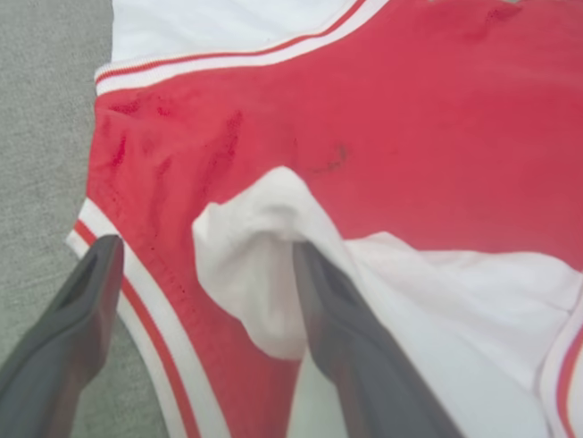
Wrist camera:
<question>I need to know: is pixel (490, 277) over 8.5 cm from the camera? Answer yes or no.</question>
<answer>yes</answer>
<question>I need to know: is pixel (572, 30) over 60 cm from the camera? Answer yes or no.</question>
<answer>no</answer>
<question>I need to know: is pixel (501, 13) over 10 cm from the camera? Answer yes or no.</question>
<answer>yes</answer>
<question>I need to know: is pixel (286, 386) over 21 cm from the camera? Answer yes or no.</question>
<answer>no</answer>
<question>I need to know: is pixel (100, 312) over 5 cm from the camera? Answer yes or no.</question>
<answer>yes</answer>
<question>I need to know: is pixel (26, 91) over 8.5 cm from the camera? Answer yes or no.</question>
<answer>yes</answer>
